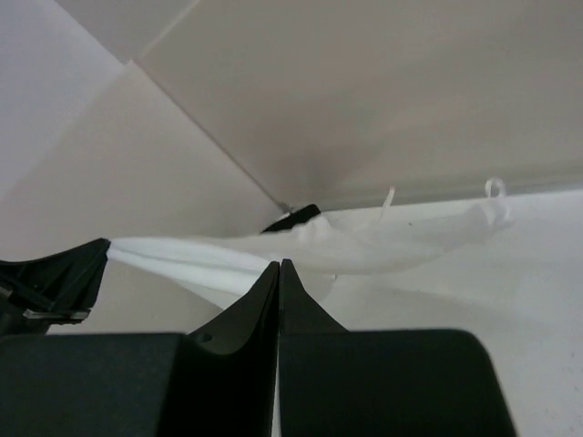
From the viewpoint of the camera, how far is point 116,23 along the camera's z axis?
726 millimetres

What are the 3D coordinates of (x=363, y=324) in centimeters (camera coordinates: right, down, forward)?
(12.9, 19.0, 66.1)

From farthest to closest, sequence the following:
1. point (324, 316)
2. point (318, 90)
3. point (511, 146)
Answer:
point (318, 90) > point (511, 146) > point (324, 316)

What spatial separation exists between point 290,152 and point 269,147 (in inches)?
2.27

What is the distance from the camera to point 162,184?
34.49 inches

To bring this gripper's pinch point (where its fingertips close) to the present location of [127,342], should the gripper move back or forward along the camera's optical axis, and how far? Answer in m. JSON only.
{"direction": "back", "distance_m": 0.116}

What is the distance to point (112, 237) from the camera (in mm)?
790

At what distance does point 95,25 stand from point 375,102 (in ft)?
2.033

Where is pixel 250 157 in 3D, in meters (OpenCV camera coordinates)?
(-0.113, -0.171, 0.961)

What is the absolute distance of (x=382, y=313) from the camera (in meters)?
0.651

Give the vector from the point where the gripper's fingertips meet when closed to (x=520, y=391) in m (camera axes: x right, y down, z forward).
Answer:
(0.297, 0.199, 0.305)

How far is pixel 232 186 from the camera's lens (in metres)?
1.029

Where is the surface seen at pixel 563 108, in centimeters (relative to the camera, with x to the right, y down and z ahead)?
(37.8, -15.8, 49.5)

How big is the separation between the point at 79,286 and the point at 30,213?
16.65 inches

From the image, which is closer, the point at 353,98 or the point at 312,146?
the point at 353,98

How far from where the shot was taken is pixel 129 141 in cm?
82.1

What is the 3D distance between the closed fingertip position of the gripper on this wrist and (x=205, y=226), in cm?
84.3

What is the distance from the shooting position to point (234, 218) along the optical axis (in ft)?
3.374

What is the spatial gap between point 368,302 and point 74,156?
0.669m

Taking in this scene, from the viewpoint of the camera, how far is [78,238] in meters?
0.741

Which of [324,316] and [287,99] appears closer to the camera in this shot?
[324,316]

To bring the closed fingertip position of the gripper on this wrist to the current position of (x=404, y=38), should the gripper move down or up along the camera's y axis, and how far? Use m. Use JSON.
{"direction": "up", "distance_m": 0.277}

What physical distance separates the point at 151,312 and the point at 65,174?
0.360m

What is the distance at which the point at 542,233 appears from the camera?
55.5cm

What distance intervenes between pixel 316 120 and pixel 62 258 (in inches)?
20.20

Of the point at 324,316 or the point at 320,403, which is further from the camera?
the point at 324,316

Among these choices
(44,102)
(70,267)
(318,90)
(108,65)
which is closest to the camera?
(70,267)
